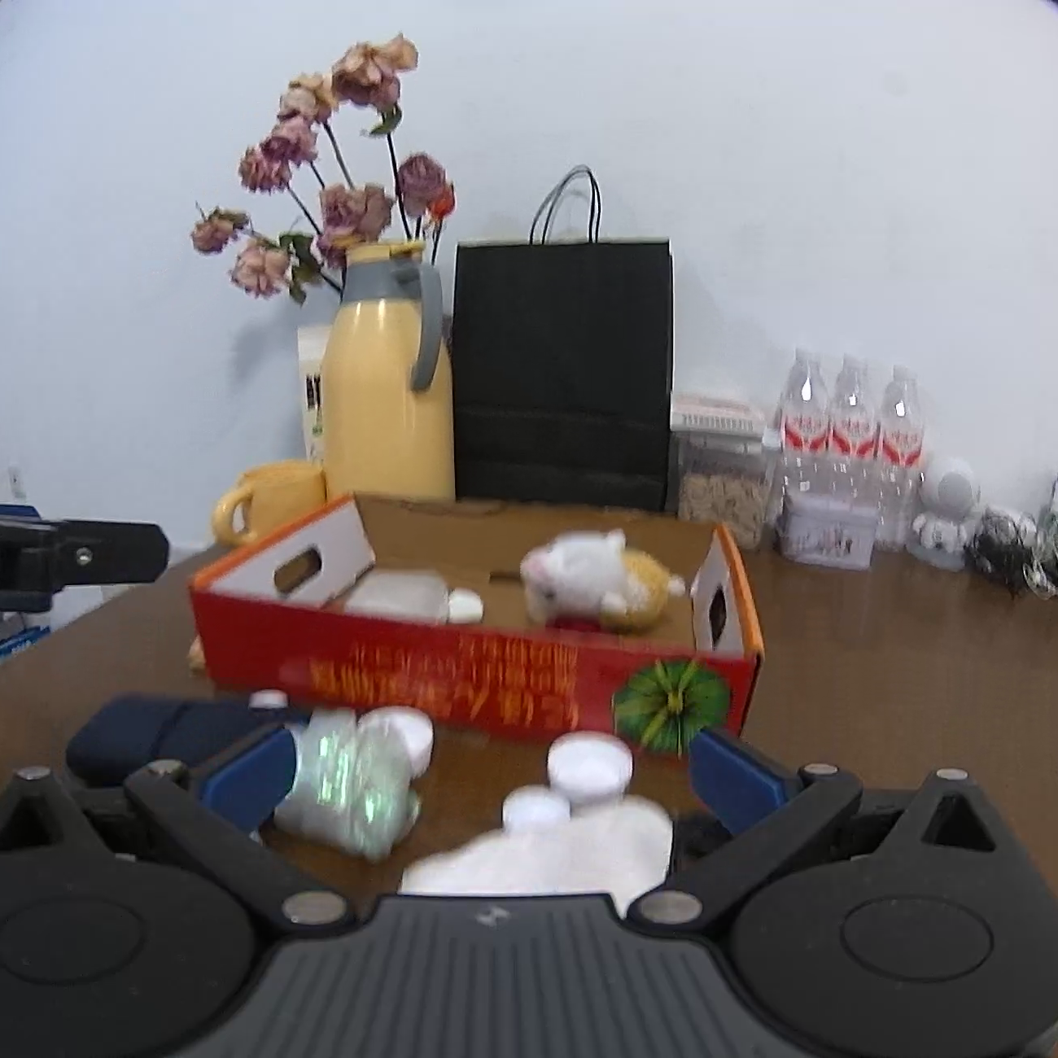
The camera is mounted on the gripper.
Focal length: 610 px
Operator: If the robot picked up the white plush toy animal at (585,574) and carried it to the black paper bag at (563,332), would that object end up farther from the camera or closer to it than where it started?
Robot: farther
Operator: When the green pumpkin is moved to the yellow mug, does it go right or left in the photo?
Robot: left
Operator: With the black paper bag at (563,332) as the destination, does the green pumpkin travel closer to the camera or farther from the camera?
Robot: farther
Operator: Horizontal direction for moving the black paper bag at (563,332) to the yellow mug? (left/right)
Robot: left
